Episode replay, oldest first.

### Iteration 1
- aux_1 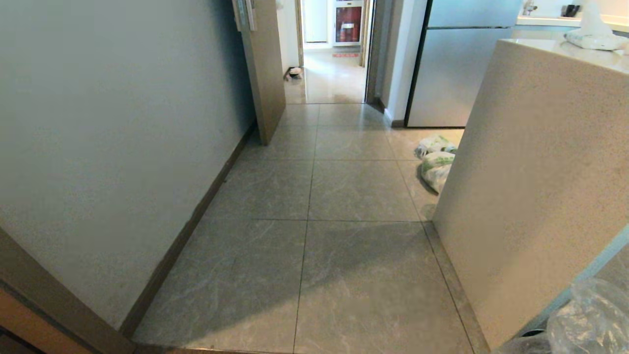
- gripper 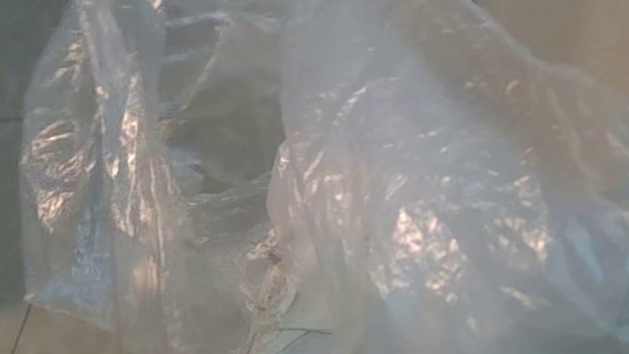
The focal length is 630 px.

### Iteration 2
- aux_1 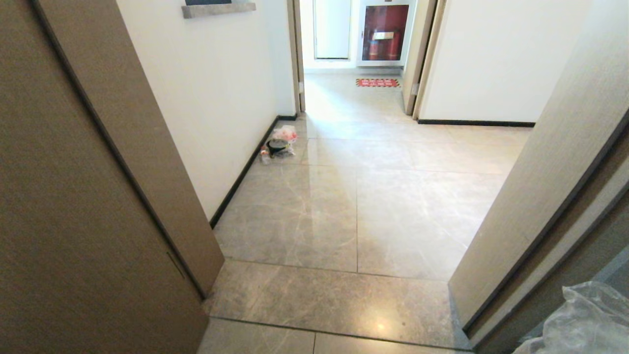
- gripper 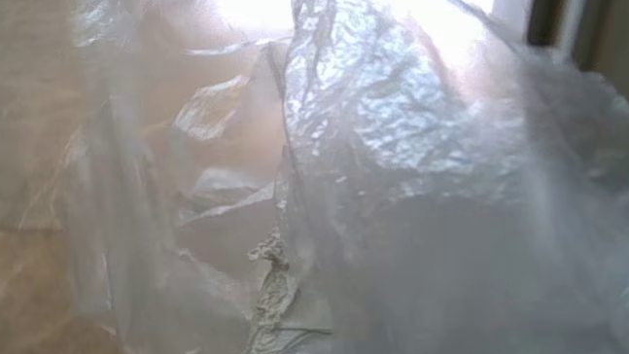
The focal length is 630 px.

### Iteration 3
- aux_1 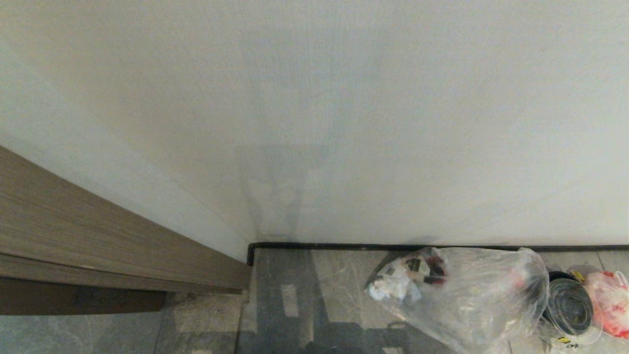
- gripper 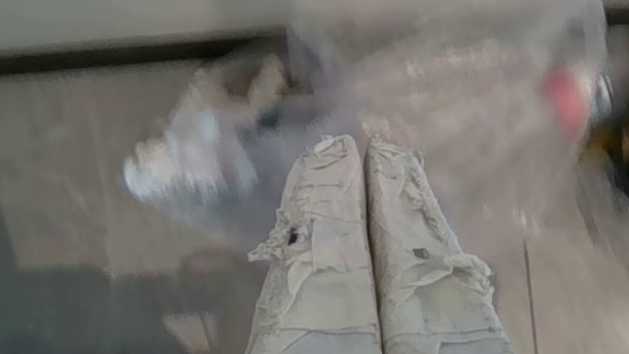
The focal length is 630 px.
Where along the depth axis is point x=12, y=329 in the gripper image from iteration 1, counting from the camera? approx. 2.8 feet
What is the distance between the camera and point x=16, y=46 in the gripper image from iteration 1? approx. 4.5 feet
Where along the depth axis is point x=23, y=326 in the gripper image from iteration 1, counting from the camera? approx. 2.8 feet
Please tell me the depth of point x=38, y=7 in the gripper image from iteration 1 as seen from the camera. approx. 4.9 feet
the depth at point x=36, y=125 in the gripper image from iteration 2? approx. 3.9 feet
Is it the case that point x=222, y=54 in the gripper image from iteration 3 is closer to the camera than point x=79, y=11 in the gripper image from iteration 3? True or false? false
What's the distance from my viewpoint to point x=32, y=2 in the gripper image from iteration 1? approx. 5.0 feet
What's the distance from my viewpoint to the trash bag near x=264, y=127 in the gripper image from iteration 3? approx. 2.0 feet
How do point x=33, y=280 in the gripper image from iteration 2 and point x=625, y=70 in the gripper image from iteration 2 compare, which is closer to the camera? point x=625, y=70 in the gripper image from iteration 2
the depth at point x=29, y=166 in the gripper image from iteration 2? approx. 3.6 feet
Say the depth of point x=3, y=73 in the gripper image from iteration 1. approx. 4.3 feet
